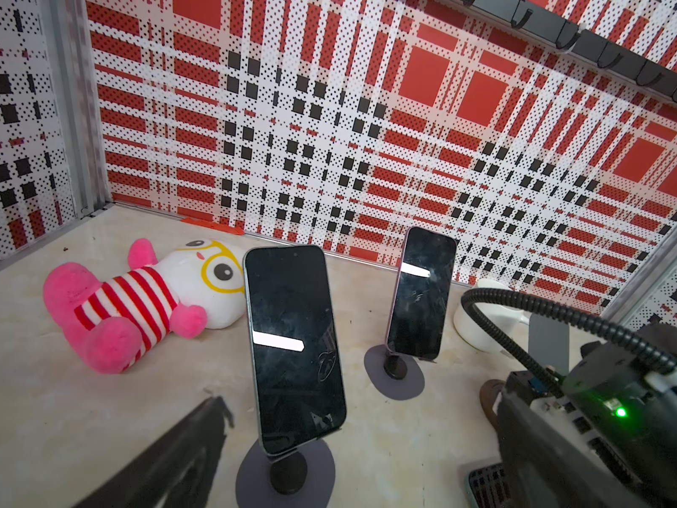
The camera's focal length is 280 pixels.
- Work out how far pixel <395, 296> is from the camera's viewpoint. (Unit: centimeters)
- 34.0 centimeters
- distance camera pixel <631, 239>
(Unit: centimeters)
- 61.2 centimeters
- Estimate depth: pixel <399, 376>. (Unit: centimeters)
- 37.6 centimeters
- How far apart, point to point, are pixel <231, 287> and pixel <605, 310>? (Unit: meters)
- 0.906 meters
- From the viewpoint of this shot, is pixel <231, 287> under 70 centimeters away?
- yes
